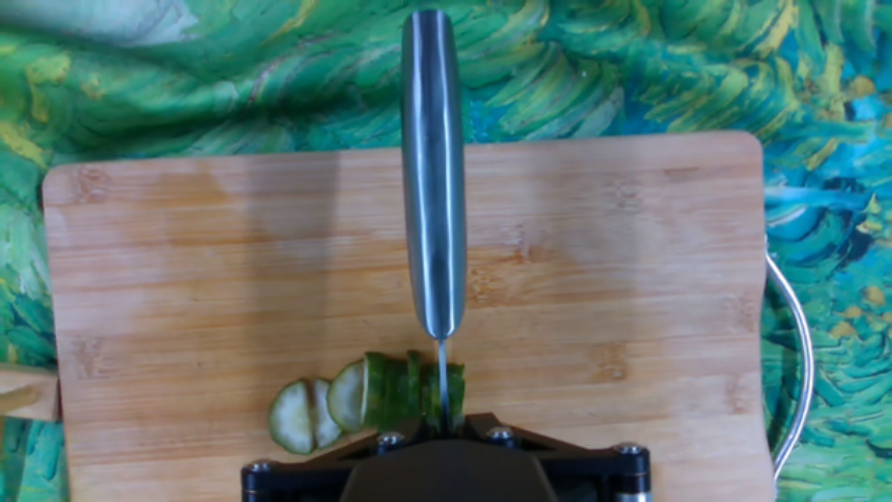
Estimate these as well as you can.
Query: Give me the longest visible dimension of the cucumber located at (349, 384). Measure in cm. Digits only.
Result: 2.9
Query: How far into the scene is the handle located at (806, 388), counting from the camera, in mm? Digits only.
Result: 319
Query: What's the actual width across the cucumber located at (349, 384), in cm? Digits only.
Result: 1.6
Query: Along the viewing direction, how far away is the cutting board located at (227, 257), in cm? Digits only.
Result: 29.2
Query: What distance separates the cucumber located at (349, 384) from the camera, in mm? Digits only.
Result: 292
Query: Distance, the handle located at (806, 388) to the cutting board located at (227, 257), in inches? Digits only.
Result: 11.5
